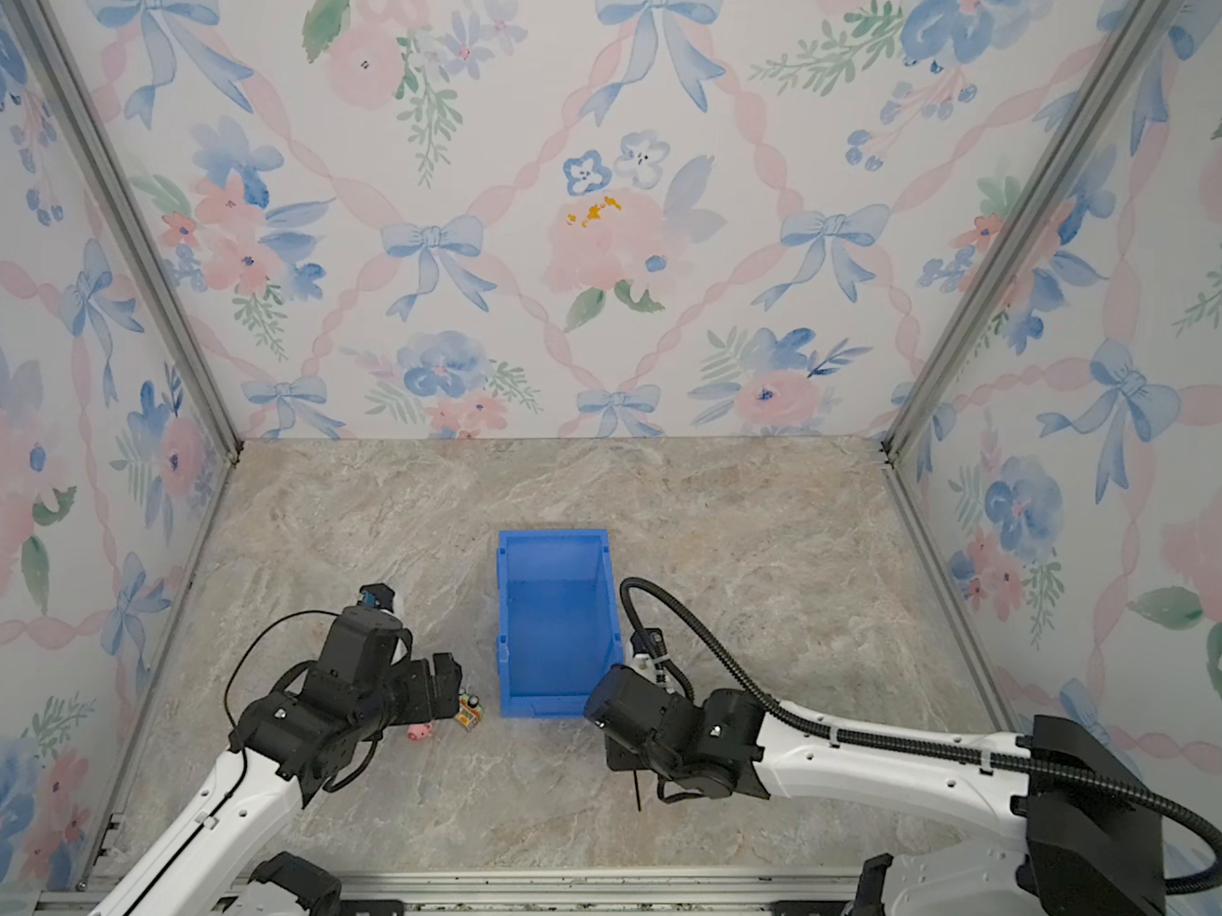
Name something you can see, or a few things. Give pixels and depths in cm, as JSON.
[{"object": "small colourful cube toy", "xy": [470, 714], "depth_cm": 89.4}, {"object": "blue plastic bin", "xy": [556, 591], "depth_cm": 103.1}]
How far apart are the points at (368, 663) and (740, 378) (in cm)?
81.6
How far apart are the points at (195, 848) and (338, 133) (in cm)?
80.2
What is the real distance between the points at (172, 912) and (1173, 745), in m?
0.945
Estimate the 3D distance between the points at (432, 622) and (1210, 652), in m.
0.872
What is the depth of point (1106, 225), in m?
0.813
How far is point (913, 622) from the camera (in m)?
1.008
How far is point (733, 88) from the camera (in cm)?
82.7
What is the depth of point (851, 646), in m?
0.980
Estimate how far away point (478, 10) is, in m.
0.771
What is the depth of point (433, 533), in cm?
110.3
